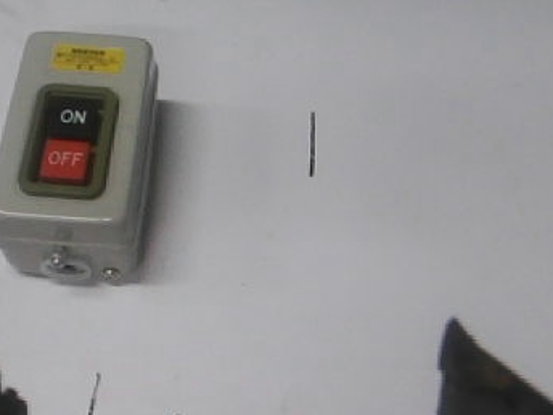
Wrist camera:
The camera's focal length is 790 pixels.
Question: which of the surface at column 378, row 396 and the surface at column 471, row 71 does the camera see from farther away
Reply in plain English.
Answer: Probably the surface at column 471, row 71.

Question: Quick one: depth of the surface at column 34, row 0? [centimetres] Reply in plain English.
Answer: It's about 41 cm away.

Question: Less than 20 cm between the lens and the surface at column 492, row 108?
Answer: no

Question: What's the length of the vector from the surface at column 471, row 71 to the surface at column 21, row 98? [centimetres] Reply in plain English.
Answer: My estimate is 22 cm.

